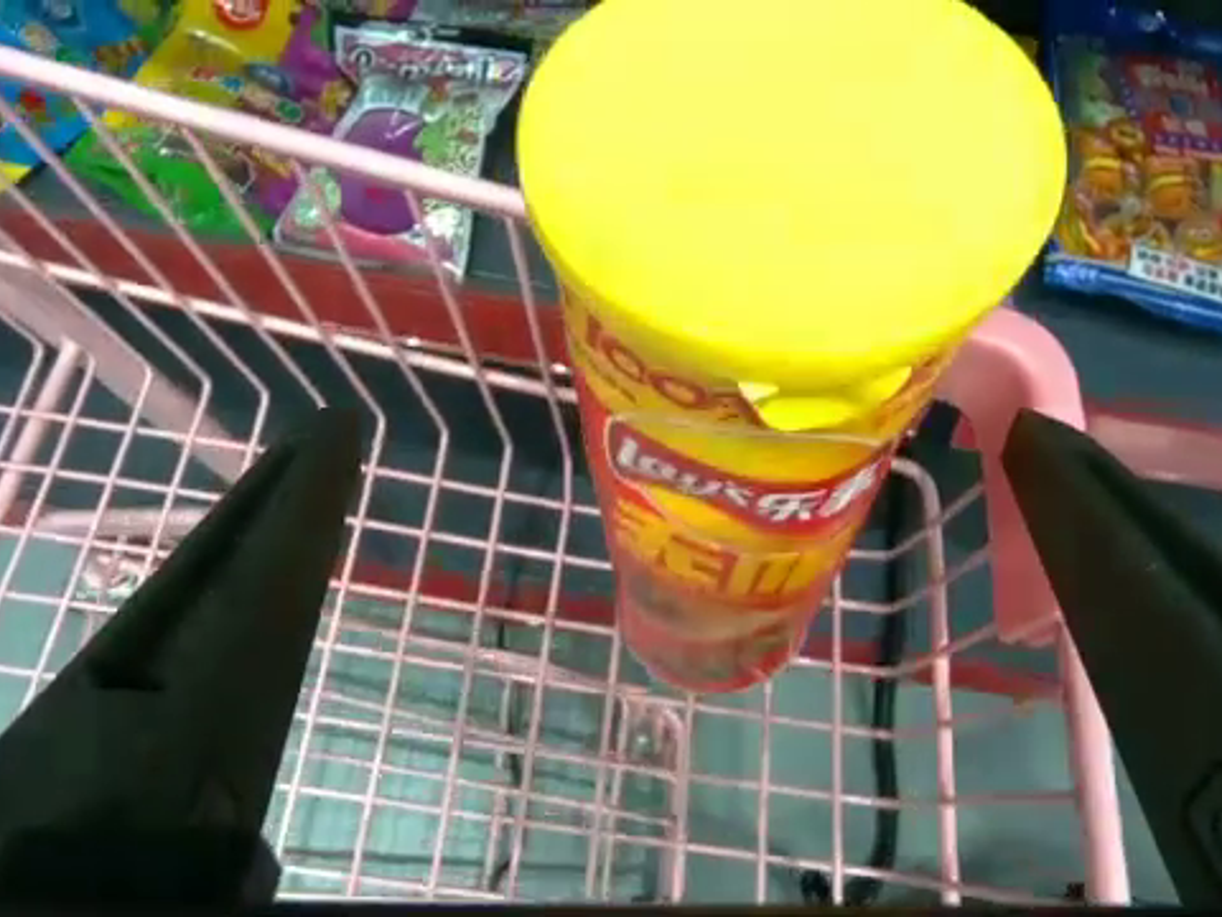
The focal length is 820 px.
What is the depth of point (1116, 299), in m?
0.485
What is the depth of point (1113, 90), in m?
0.517
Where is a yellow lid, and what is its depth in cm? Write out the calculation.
Pixel: (793, 166)
Edge pixels: (528, 197), (1060, 197)
Apparent size = 1060 - 528 = 532 px
True size: about 7.1 cm
Distance from the camera = focal length * true size / apparent size = 820 * 7.1 / 532 = 10.9 cm
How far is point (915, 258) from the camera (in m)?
0.107
